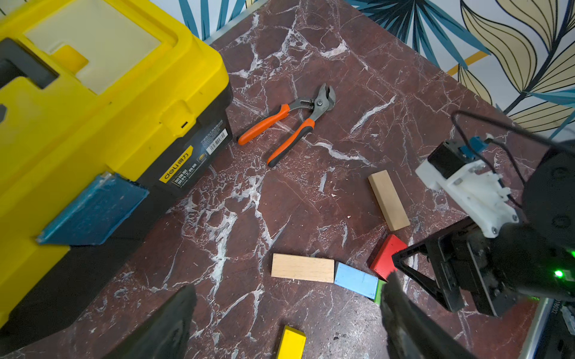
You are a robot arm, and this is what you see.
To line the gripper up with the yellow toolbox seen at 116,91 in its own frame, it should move 5.5 inches left and 2.9 inches up.
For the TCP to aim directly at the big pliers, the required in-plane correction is 2.6 inches right and 1.4 inches up.
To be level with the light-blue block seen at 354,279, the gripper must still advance 5.3 inches.
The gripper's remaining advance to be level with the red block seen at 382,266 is 5.8 inches.
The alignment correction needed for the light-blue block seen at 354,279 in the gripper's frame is 3.8 inches right and 6.5 inches down.
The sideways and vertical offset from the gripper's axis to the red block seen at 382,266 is 5.5 inches right and 6.1 inches down.
